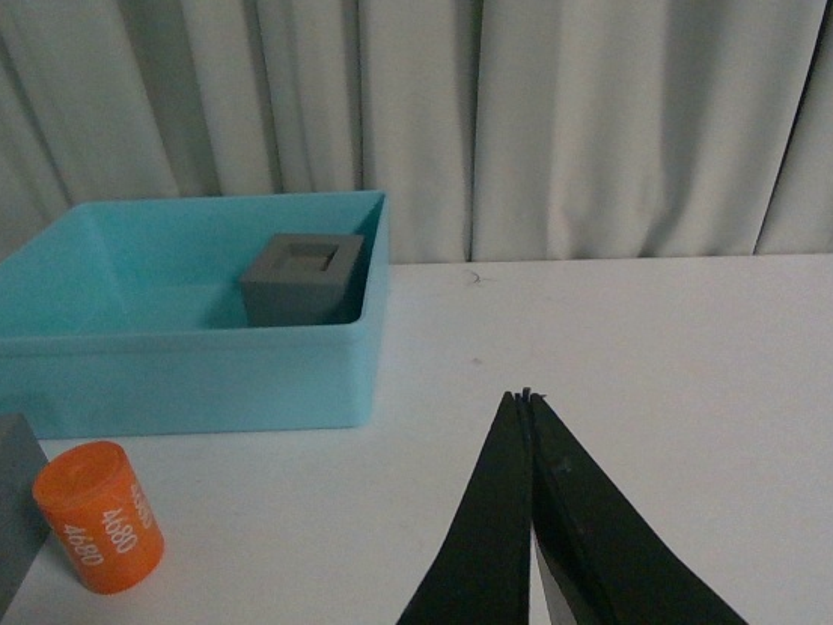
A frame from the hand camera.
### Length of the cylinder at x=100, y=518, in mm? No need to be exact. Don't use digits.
ninety-two millimetres

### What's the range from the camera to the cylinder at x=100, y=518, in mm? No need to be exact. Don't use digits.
three hundred twenty-seven millimetres

